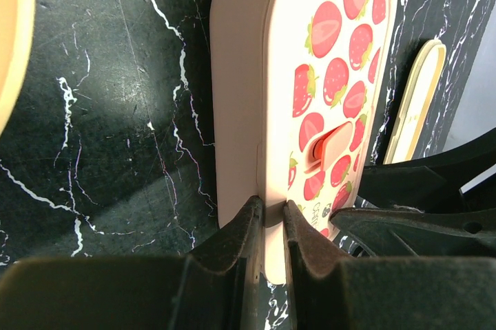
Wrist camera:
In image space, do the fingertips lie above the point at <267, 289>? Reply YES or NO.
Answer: YES
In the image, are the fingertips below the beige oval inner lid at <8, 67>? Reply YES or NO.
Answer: YES
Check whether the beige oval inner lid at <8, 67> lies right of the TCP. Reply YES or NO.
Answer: NO
